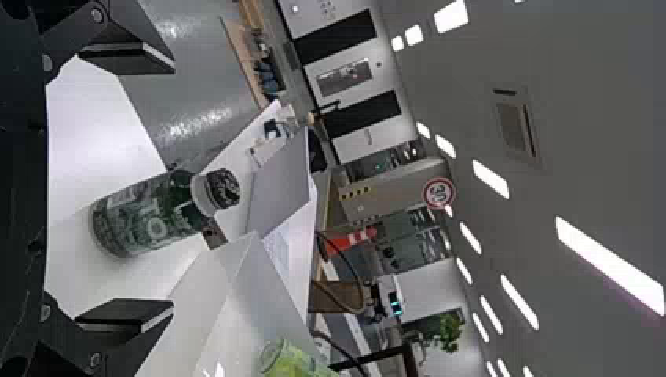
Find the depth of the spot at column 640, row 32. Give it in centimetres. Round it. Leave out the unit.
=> 203
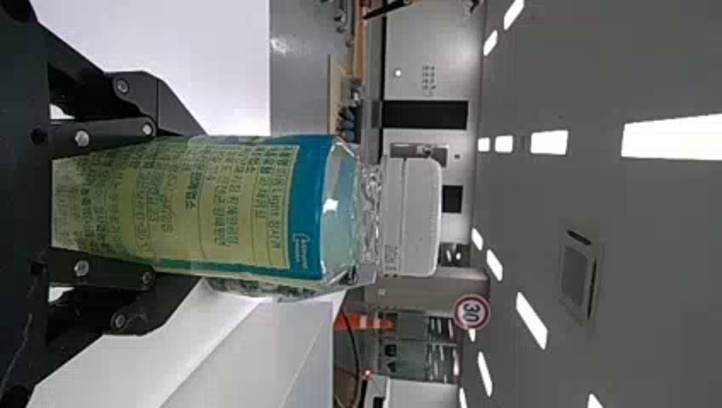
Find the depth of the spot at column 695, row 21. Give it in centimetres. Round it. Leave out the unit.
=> 246
